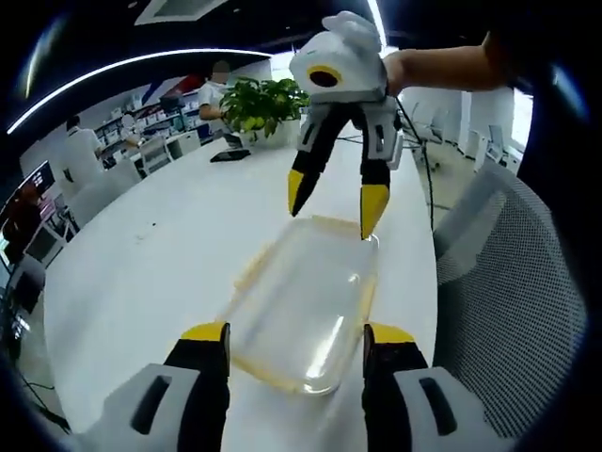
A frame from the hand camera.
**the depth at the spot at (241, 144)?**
82cm

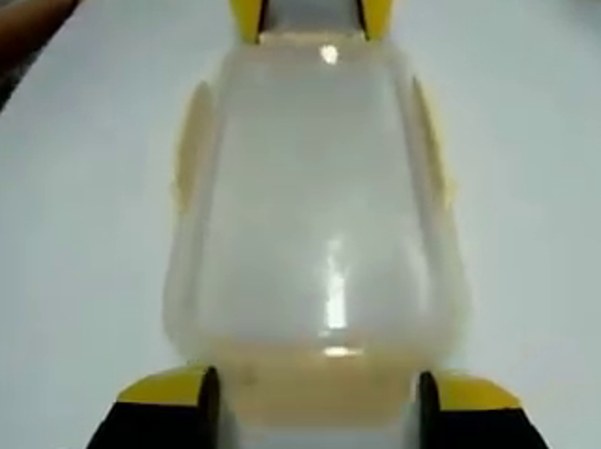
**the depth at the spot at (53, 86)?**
23cm

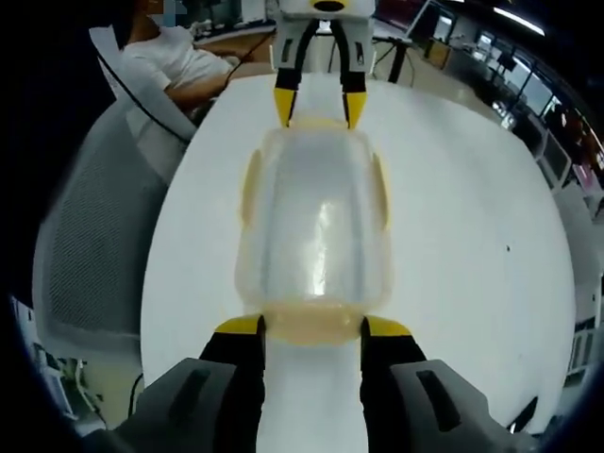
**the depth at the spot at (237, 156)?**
28cm

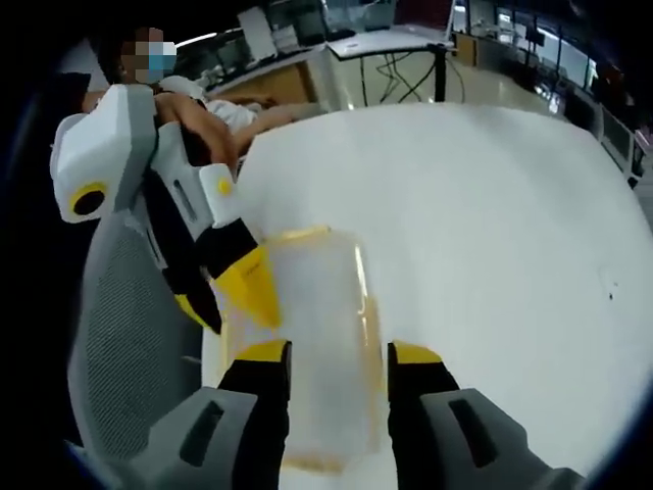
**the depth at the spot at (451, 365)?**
15cm

